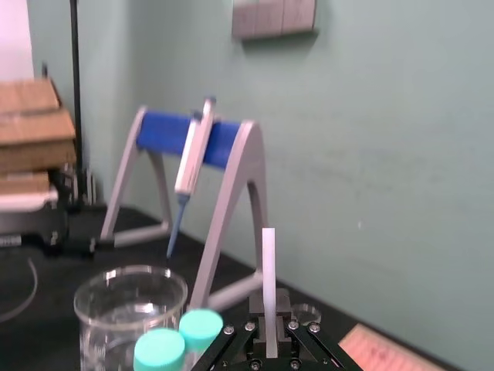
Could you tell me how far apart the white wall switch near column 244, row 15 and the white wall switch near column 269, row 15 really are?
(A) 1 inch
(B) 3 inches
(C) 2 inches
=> B
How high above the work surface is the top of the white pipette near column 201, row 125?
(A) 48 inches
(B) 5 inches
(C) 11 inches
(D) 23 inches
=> C
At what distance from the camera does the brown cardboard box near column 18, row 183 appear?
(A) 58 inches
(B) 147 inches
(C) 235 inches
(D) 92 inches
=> A
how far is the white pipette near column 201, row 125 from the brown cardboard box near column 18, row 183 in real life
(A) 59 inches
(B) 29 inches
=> A
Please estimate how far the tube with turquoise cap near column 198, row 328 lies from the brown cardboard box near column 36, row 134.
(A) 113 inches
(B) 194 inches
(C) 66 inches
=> C
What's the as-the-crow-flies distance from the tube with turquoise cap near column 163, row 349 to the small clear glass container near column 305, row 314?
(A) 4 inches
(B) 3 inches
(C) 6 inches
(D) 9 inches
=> D
